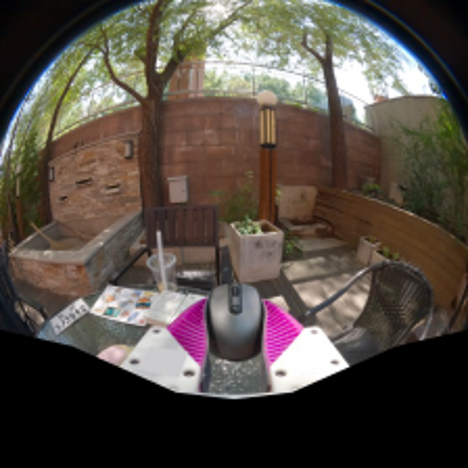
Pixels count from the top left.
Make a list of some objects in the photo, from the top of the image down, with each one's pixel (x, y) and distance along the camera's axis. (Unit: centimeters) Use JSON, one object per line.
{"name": "wooden lamp post", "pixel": [266, 99], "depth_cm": 169.9}
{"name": "gray wall box", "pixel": [178, 186], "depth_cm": 297.9}
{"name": "green potted plant", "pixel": [370, 189], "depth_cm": 257.2}
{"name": "brown wooden bench", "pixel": [189, 224], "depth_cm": 113.5}
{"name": "white square planter", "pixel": [364, 247], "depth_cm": 199.2}
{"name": "white square planter", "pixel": [255, 258], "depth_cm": 170.2}
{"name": "white square planter", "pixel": [377, 258], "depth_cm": 175.9}
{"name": "clear plastic cup", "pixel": [170, 260], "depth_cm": 51.8}
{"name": "sticker sheet", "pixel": [120, 303], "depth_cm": 44.4}

